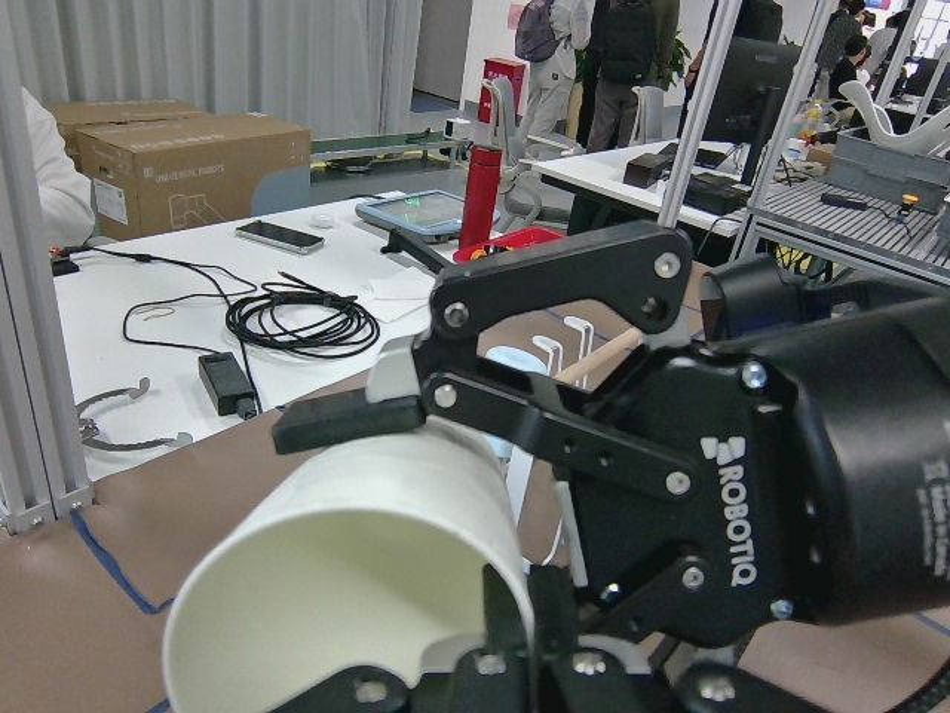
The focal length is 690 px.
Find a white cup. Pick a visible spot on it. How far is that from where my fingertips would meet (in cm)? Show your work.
Where the fingertips would meet: at (532, 606), depth ~ 16.0 cm
White cup: at (354, 568), depth ~ 19.8 cm
Ahead = object depth - fingertip depth = 19.8 - 16.0 = 3.8 cm
Right of the fingertips ~ -4.8 cm
Down from the fingertips ~ 0.2 cm
Straight-line distance = sqrt(ahead**2 + right**2 + down**2) = sqrt(3.8**2 + (-4.8)**2 + 0.2**2) = 6.1 cm
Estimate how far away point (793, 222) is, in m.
1.792
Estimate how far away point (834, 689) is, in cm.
55.0
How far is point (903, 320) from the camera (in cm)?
15.7
